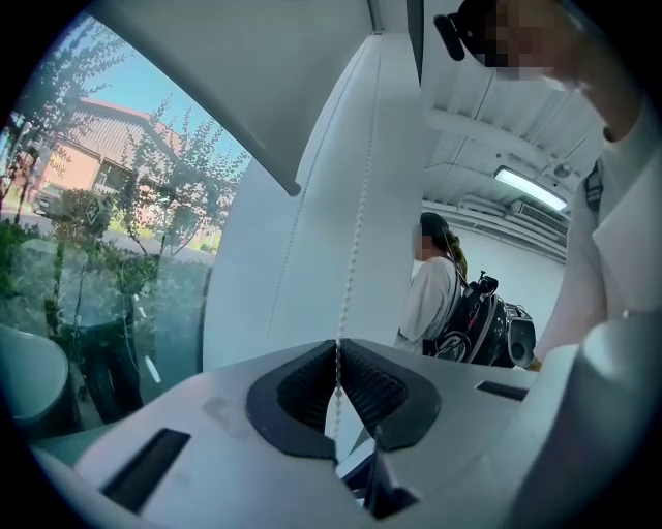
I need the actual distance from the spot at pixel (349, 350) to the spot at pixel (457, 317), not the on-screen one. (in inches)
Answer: 24.2 in
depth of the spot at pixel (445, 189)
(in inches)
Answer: 80.8 in
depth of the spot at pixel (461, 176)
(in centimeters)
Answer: 163.4 cm
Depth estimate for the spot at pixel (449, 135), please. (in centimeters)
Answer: 116.8 cm
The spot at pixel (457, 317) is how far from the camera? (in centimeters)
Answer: 47.4 cm
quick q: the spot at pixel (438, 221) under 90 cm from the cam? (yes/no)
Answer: yes
